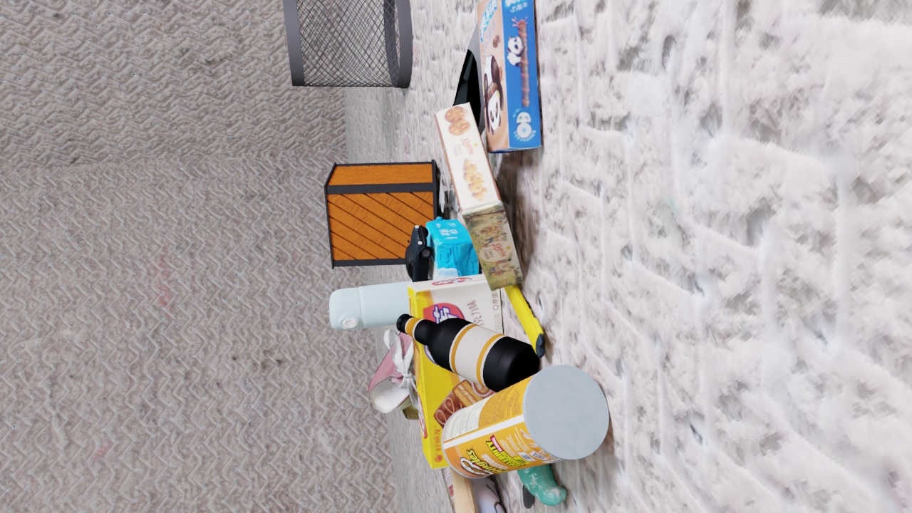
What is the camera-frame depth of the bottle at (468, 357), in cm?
72.5
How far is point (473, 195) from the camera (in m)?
0.673
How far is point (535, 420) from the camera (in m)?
0.573
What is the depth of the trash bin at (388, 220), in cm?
109.1
